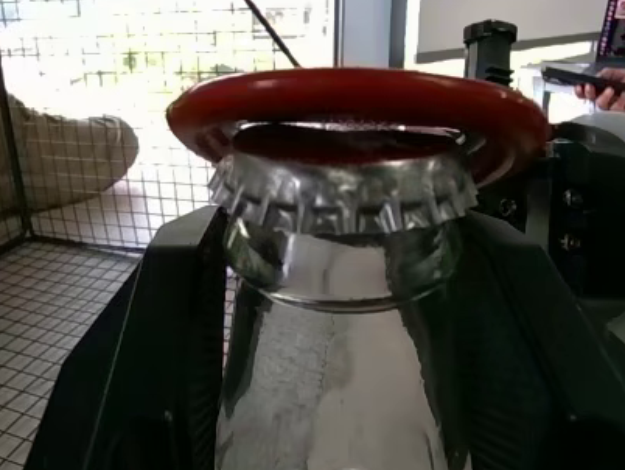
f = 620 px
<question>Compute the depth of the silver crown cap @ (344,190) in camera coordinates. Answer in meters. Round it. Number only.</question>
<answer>0.07</answer>
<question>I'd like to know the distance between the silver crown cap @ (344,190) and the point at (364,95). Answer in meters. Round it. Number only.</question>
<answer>0.01</answer>
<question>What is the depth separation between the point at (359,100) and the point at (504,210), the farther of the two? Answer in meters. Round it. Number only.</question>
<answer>0.09</answer>
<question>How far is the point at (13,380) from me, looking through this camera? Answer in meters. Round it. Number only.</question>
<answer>0.31</answer>
